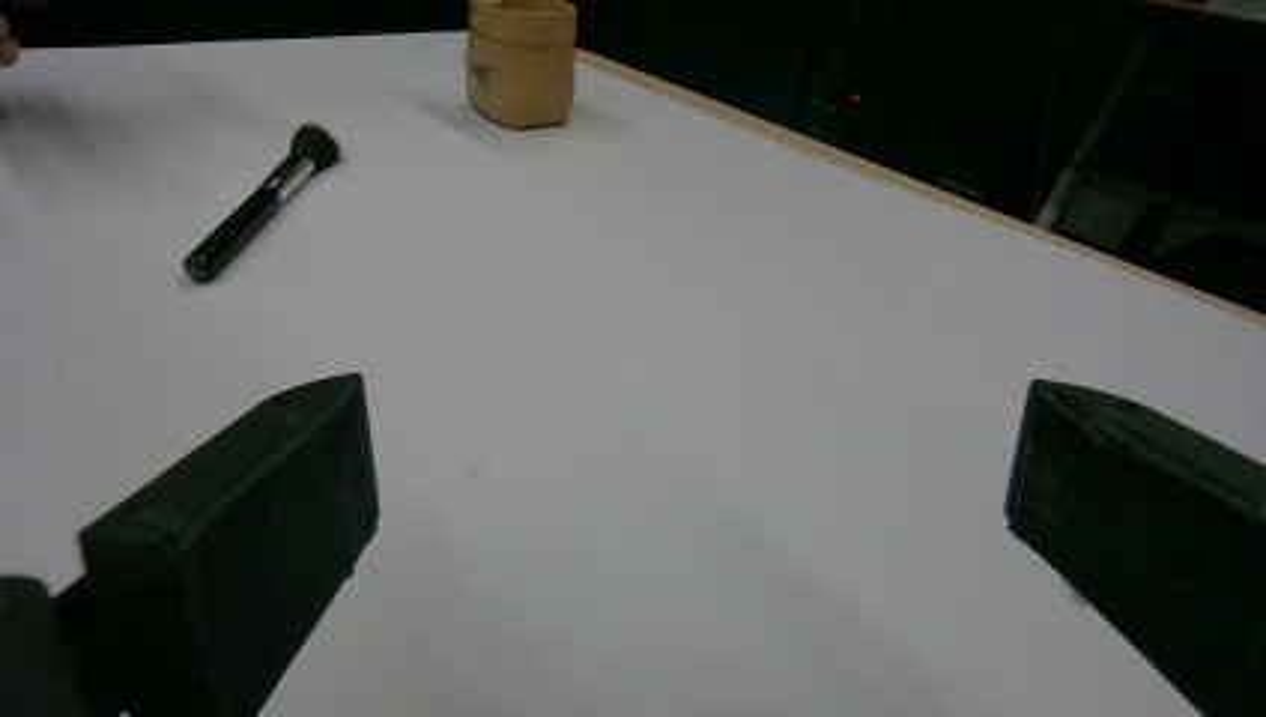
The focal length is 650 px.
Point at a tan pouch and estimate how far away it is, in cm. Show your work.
Location: (521, 46)
Opposite edges: (467, 64), (574, 64)
Apparent size = 574 − 467 = 107 px
Actual size ≈ 7.5 cm
Depth = focal length × actual size ÷ apparent size = 650 × 7.5 ÷ 107 = 45.6 cm
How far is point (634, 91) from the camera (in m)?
0.583
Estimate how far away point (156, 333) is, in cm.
24.0
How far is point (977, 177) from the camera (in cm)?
168.8
